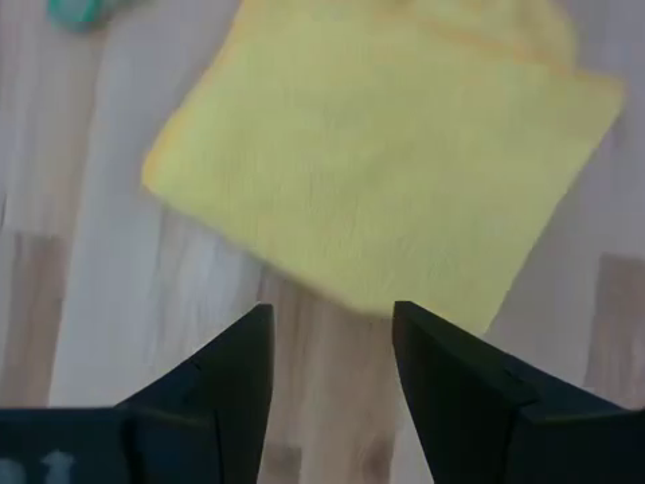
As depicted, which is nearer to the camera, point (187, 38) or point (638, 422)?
point (638, 422)

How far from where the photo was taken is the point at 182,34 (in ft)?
0.720

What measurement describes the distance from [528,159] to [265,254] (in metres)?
0.124

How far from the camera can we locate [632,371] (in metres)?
0.219

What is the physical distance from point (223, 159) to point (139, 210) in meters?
0.055

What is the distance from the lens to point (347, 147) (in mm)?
202

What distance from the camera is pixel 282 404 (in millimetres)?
213

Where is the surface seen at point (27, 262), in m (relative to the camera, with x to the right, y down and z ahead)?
(-0.151, 0.011, 0.211)

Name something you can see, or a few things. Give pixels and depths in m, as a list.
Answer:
- towel (380, 160): 0.201 m

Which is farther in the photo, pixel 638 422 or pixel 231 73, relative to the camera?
pixel 231 73

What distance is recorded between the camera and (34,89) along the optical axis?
21.5 centimetres

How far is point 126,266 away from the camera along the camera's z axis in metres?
0.213

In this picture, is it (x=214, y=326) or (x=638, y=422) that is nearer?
(x=638, y=422)

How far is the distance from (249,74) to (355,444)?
0.610ft

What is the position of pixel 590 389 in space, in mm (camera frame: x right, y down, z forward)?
(130, 72, 218)

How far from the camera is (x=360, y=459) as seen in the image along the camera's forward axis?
213 mm

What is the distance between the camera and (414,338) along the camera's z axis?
92 millimetres

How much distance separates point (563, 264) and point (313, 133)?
13.8 centimetres
